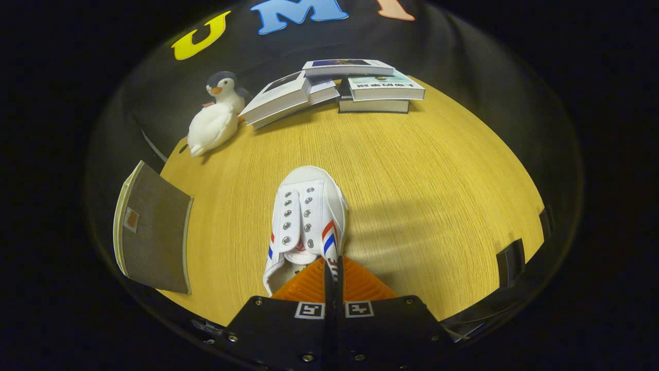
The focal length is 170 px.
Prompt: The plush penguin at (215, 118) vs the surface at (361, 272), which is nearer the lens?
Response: The surface at (361, 272).

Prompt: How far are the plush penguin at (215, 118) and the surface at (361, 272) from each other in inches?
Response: 19.4 inches.

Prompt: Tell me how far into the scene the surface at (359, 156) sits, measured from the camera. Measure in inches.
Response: 11.2 inches.

